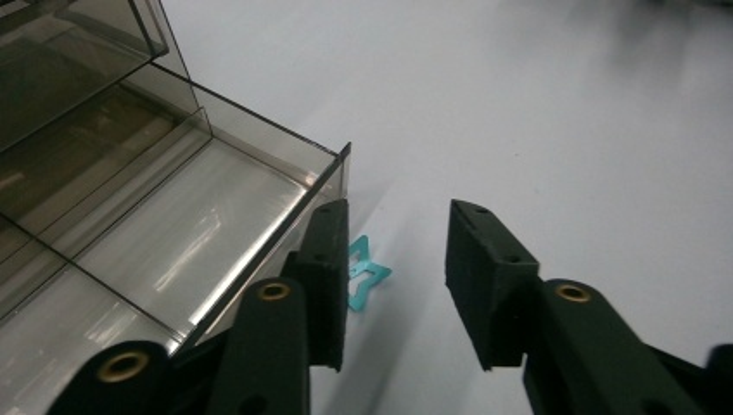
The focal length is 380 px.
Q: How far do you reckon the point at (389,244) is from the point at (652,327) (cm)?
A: approx. 9.5 cm
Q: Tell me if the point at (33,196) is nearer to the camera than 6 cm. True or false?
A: false
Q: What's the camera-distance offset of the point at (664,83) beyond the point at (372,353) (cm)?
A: approx. 9.6 cm
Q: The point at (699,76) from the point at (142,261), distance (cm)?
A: approx. 30.7 cm
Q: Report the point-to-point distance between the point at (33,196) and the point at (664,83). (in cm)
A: approx. 31.5 cm
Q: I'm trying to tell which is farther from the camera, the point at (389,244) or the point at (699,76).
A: the point at (699,76)
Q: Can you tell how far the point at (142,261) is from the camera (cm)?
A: approx. 13.0 cm
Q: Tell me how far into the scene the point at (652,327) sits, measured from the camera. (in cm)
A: approx. 12.9 cm
